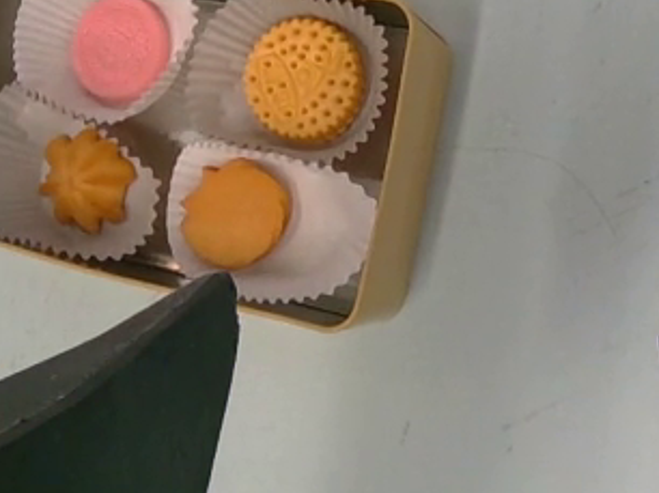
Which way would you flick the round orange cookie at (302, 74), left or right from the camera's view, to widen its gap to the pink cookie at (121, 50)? right
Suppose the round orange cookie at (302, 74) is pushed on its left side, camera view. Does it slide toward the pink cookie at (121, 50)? no
